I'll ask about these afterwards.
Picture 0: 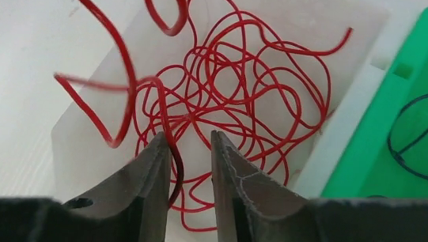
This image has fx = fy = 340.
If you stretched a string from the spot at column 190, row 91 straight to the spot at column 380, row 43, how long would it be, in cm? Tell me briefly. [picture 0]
About 12.3 centimeters.
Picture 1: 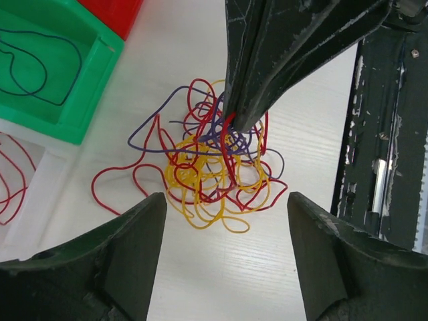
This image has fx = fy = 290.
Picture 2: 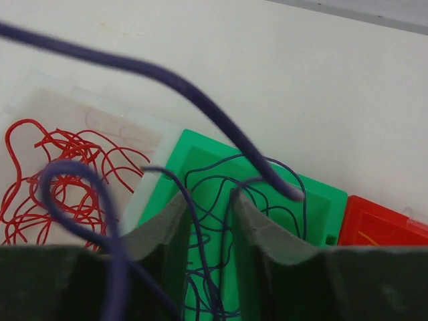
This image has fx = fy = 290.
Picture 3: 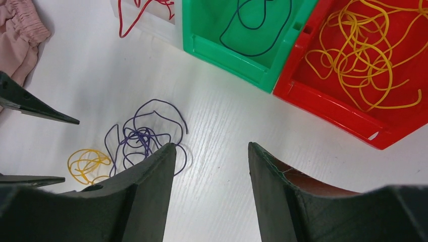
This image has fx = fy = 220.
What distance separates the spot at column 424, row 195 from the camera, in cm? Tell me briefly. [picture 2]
Approximately 28.0 centimeters.
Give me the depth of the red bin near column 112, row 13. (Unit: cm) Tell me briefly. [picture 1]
It's roughly 29.4 centimeters from the lens.
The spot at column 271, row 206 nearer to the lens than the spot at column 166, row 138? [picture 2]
No.
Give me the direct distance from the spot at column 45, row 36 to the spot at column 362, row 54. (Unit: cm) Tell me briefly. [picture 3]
~47.0 centimeters
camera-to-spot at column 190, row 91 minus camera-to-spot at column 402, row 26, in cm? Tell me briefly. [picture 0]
Approximately 8.1 centimeters.
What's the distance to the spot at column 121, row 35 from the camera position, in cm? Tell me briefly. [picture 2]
32.1 centimeters.
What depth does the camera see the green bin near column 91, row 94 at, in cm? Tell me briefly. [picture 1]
Somewhere near 29.8 centimeters.
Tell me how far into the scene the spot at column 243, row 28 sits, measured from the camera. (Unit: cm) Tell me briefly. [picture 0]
Roughly 24.0 centimeters from the viewpoint.
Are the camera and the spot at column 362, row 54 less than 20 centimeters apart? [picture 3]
No.
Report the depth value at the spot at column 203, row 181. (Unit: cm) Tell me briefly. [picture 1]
About 33.6 centimeters.
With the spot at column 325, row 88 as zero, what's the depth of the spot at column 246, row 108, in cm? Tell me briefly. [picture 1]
Approximately -24.5 centimeters.
